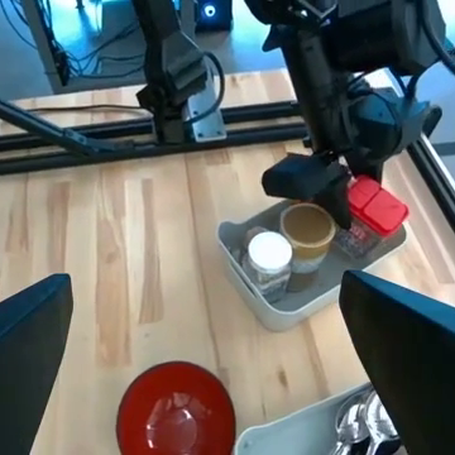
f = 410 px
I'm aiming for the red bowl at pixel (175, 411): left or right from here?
Left.
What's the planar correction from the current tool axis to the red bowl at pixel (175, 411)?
1.3 centimetres to the left, 27.4 centimetres down.
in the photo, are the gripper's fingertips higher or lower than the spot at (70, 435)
Higher.
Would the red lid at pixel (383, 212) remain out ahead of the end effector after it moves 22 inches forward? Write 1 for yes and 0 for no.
0
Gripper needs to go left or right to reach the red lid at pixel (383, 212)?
Right.
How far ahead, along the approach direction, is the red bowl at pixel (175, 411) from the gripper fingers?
23.5 centimetres.
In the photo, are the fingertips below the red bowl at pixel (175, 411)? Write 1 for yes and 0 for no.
0.
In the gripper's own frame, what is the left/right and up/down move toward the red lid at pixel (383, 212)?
20.6 centimetres to the right, 8.4 centimetres down.
